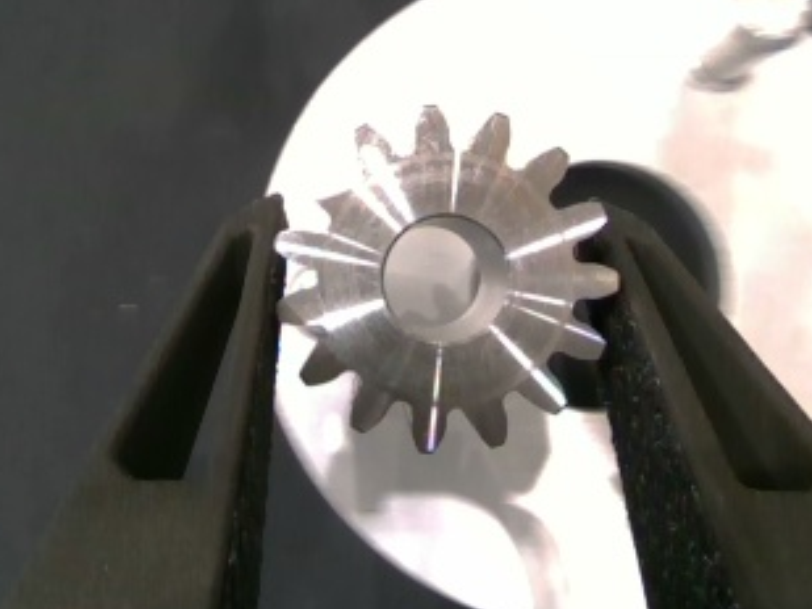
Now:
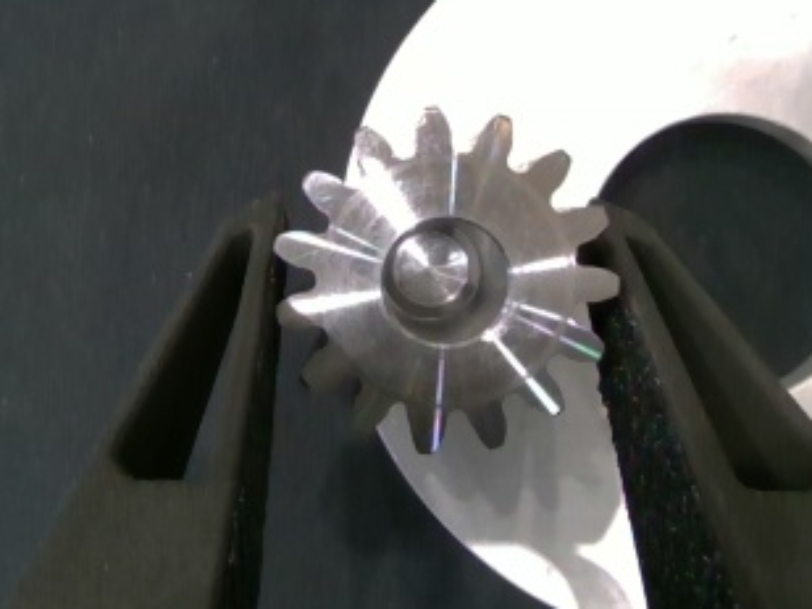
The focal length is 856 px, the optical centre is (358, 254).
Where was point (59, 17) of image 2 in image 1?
[8, 77]
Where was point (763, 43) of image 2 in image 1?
[629, 100]
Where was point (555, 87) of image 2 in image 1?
hidden
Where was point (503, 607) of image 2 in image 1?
[412, 603]
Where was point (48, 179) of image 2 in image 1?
out of view
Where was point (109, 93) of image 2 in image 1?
[54, 145]
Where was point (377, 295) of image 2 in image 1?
moved
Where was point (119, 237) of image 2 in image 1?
[64, 275]
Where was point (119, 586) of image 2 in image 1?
on the gripper
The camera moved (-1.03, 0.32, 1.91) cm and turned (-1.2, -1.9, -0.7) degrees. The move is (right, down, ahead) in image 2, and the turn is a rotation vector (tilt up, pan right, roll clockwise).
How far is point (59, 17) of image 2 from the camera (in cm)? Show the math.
Match in image 1: (8, 77)
Lens distortion: small
Corrected for the turn = (8, 77) rotated by (1.2, 1.9, 0.7) degrees = (41, 57)
Disparity in y = 57 - 17 = 40 px
Pixels from centre = 57 - 254 = -197 px
Depth = (focal length × move down - pixels from centre × move ahead) / disparity = (856 × 0.32 - (-197) × 1.91) / 40 = (273.92 - (-376.27)) / 40 = 650.19 / 40 = 16.3 cm
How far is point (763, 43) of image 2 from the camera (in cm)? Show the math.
Match in image 1: (629, 100)
Lens distortion: small
Corrected for the turn = (629, 100) rotated by (1.2, 1.9, 0.7) degrees = (664, 83)
Disparity in x = 664 - 763 = -99 px
Pixels from centre = 664 - 358 = 306 px
Depth = (focal length × move right - pixels from centre × move ahead) / disparity = (856 × (-1.03) - 306 × 1.91) / (-99) = (-881.68 - 584.46) / (-99) = -1466.14 / (-99) = 14.8 cm
